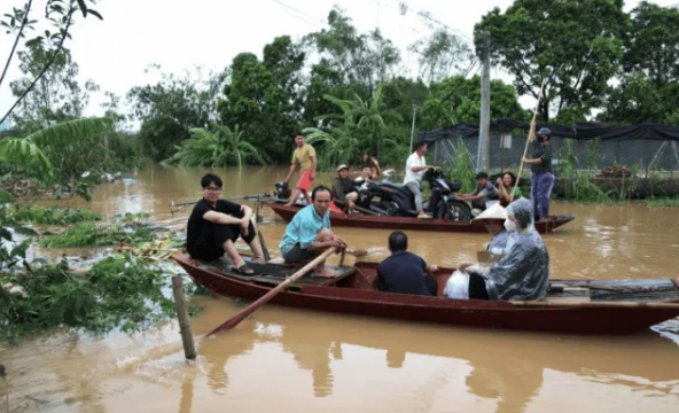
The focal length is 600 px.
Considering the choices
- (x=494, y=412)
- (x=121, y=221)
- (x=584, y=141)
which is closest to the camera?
(x=494, y=412)

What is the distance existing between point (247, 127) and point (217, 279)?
88.7 feet

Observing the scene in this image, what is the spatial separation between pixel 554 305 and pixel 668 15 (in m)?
24.9

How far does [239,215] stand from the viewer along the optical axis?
6.78m

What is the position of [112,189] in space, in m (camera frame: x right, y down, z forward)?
(-7.64, -0.56, 20.25)

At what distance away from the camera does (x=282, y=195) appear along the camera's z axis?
1291 cm

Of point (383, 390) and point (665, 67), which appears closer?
point (383, 390)

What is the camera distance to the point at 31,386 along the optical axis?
4.60 m

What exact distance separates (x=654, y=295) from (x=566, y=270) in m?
3.10

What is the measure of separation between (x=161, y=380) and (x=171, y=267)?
3.69 m

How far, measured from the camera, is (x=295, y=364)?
5100 millimetres

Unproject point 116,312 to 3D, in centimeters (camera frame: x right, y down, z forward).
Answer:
(-228, 108, 613)

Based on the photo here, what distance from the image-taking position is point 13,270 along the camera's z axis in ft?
20.5

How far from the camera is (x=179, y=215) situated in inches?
534

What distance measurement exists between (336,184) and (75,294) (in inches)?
311

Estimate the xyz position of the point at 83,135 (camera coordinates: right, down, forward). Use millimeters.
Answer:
(-2377, -654, 5566)

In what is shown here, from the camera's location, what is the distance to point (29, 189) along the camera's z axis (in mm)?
16016

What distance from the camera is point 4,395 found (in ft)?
14.4

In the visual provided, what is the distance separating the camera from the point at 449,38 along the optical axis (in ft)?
119

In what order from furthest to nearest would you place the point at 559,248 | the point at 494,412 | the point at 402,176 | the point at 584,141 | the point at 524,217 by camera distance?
the point at 402,176, the point at 584,141, the point at 559,248, the point at 524,217, the point at 494,412

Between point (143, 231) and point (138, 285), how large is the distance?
3743 millimetres

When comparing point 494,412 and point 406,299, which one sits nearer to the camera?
point 494,412
